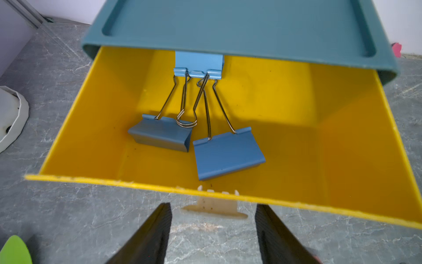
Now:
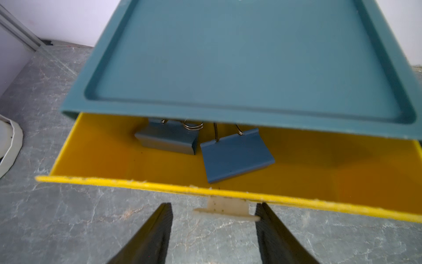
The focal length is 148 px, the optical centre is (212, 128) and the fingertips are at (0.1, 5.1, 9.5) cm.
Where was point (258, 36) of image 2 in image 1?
out of view
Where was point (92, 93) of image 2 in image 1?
[109, 31]
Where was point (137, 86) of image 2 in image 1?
[147, 27]
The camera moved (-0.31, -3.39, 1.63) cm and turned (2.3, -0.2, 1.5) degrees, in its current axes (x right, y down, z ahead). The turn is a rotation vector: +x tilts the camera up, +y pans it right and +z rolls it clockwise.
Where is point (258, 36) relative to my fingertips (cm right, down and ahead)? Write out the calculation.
Same point in image 1: out of view, so can't triangulate
Estimated depth ≈ 9.3 cm
Right of the camera ≈ 2.9 cm
Down from the camera ≈ -5.4 cm
From the fingertips = (right, down, depth) - fingertips = (2.9, -5.4, 9.3) - (0.1, 5.1, 9.5) = (2.8, -10.5, -0.2) cm
Would the fingertips close on that exact spot? no
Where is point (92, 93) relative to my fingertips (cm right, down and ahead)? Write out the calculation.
Same point in image 1: (109, 31)
Lens distortion: small, but non-square pixels can throw off triangulation
Estimated depth ≈ 8.0 cm
Right of the camera = (x - centre x) · depth / focal length = (92 - 212) · 8.0 / 148 = -6.5 cm
Down from the camera = (y - centre y) · depth / focal length = (93 - 128) · 8.0 / 148 = -1.9 cm
From the fingertips = (right, down, depth) - fingertips = (-6.5, -1.9, 8.0) - (0.1, 5.1, 9.5) = (-6.6, -7.0, -1.5) cm
Would the fingertips close on that exact spot? no
